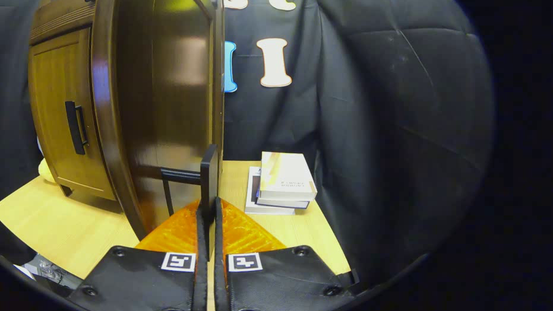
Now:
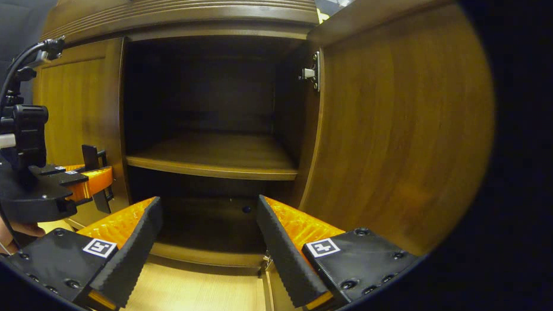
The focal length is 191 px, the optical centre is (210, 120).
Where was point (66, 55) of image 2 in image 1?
[50, 43]
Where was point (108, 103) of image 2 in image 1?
[82, 73]
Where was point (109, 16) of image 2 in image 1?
[80, 14]
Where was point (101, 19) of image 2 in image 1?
[74, 16]
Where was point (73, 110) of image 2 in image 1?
[59, 81]
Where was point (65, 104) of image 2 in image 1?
[53, 78]
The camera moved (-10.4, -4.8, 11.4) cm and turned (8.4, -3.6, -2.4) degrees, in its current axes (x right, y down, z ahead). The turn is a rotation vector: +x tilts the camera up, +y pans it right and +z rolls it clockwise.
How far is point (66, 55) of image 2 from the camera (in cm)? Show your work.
Match in image 1: (50, 43)
Lens distortion: too large to triangulate
Depth ≈ 25.8 cm
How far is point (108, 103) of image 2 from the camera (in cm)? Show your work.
Match in image 1: (82, 73)
Lens distortion: too large to triangulate
Depth ≈ 26.0 cm
